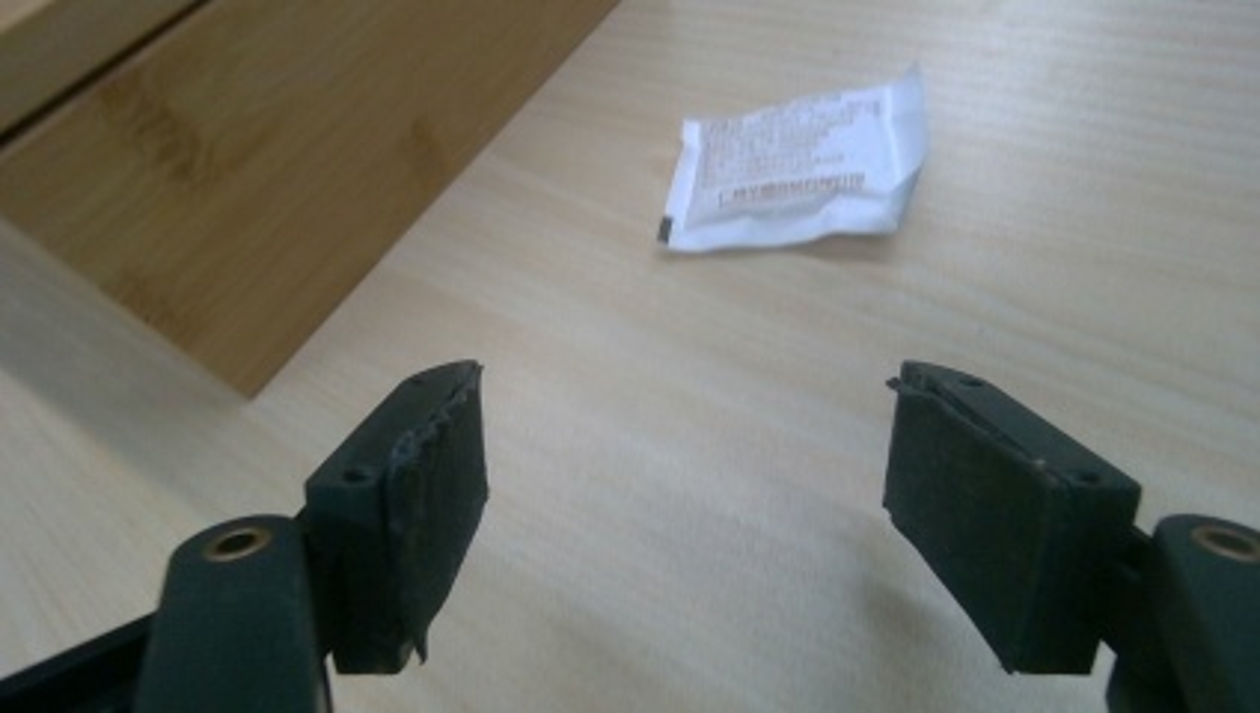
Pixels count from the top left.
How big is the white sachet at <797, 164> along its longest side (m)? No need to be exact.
About 0.06m
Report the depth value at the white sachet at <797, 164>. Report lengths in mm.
About 162mm
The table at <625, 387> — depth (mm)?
About 151mm
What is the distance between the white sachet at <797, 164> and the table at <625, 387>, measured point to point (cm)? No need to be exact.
About 7cm
